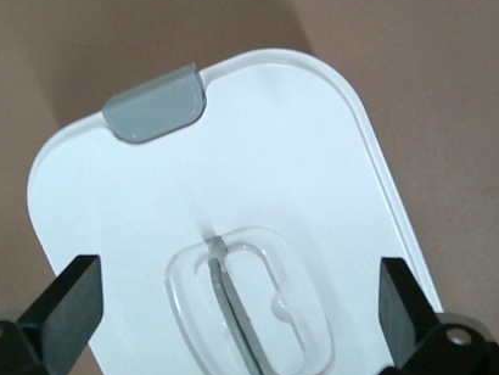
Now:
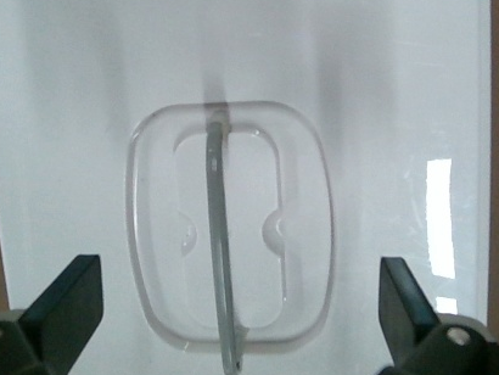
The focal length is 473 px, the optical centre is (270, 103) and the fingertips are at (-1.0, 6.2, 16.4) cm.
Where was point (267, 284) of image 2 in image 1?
[287, 343]
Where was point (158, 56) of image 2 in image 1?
[164, 220]
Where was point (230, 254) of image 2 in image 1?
[255, 331]
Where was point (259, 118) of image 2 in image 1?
[244, 237]
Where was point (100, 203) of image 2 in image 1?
[159, 323]
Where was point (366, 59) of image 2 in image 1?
[298, 182]
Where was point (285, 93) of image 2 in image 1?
[253, 218]
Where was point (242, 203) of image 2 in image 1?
[251, 296]
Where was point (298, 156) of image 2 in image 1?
[278, 253]
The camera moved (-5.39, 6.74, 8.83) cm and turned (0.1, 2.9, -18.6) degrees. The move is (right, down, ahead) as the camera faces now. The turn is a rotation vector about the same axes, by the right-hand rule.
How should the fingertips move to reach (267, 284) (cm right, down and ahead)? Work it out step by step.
Match in image 1: (287, 343)
Lens distortion: small
Without the rotation = (287, 343) rotated by (-0.1, -2.9, 18.6) degrees = (186, 334)
Parallax in x = 186 - 267 = -81 px
Pixels from centre = 186 - 270 = -84 px
Depth = (focal length * move right - pixels from centre * move ahead) / parallax = (473 * (-5.39) - (-84) * 8.83) / (-81) = (-2549.47 - (-741.72)) / (-81) = -1807.75 / (-81) = 22.3 cm
Right of the camera = (x - centre x) * depth / focal length = (267 - 270) * 22.3 / 473 = -0.1 cm
Down from the camera = (y - centre y) * depth / focal length = (284 - 103) * 22.3 / 473 = 8.5 cm
From the fingertips = (right, down, depth) - fingertips = (-0.1, 8.5, 22.3) - (-1.0, 6.2, 16.4) = (0.9, 2.3, 5.9) cm
Would closing now pinch that exact spot? no
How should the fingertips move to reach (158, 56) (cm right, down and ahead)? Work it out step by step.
Match in image 1: (164, 220)
Lens distortion: small
Without the rotation = (164, 220) rotated by (-0.1, -2.9, 18.6) degrees = (106, 178)
Parallax in y = 178 - 56 = 122 px
Pixels from centre = 178 - 103 = 75 px
Depth = (focal length * move down - pixels from centre * move ahead) / parallax = (473 * 6.74 - 75 * 8.83) / 122 = (3188.02 - 662.25) / 122 = 2525.77 / 122 = 20.7 cm
Right of the camera = (x - centre x) * depth / focal length = (158 - 270) * 20.7 / 473 = -4.9 cm
Down from the camera = (y - centre y) * depth / focal length = (56 - 103) * 20.7 / 473 = -2.1 cm
From the fingertips = (right, down, depth) - fingertips = (-4.9, -2.1, 20.7) - (-1.0, 6.2, 16.4) = (-3.9, -8.3, 4.3) cm
Would closing now pinch that exact spot? no
